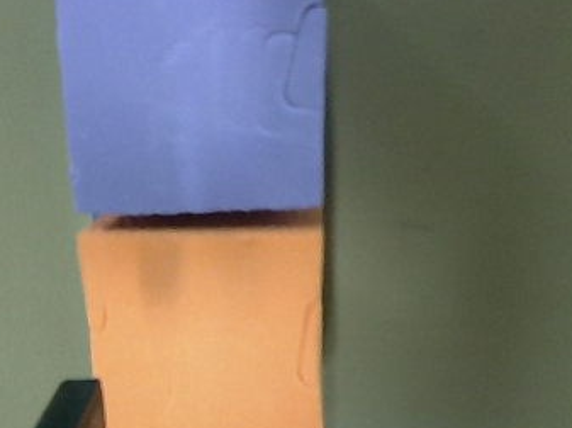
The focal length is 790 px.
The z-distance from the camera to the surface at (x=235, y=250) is 17.0 centimeters.
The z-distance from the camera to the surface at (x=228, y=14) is 15.6 centimeters.
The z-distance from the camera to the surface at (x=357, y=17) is 21.7 centimeters.
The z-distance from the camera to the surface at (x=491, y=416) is 24.2 centimeters.
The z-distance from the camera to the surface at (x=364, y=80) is 22.0 centimeters.
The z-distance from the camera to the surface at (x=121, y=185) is 16.4 centimeters.
